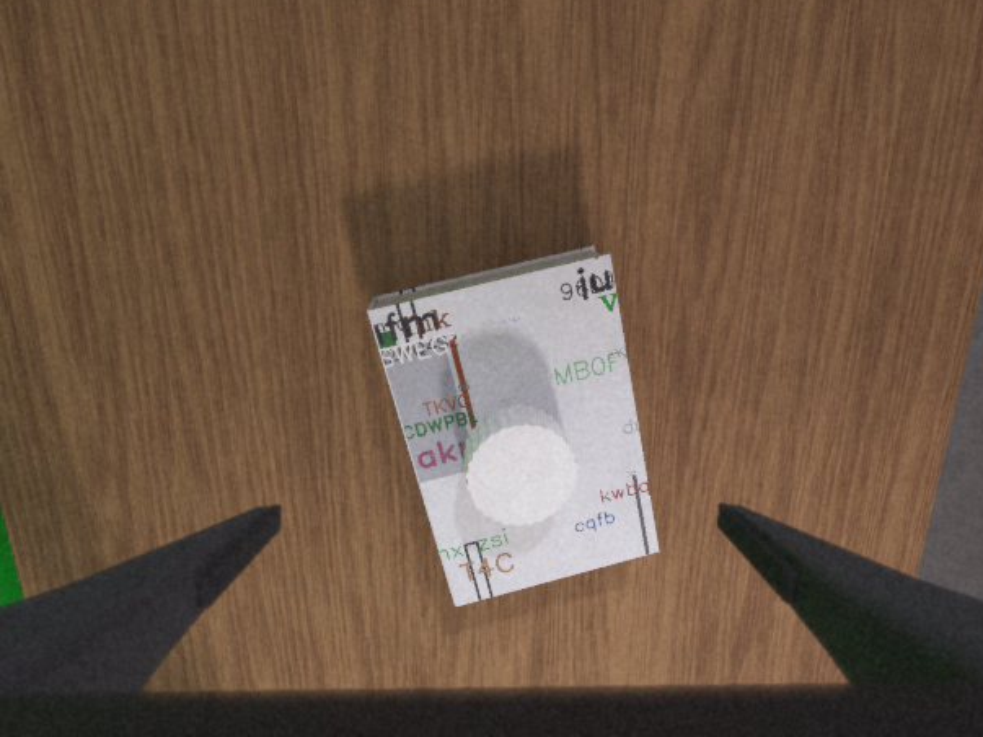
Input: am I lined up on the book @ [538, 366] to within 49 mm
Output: Yes
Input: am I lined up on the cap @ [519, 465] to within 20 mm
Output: No
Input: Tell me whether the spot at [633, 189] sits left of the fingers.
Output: No
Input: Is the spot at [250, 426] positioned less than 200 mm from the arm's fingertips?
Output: No
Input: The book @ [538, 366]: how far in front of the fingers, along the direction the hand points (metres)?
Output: Around 0.184 m to go.
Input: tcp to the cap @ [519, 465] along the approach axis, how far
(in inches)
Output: 6.5 in from the fingertips.
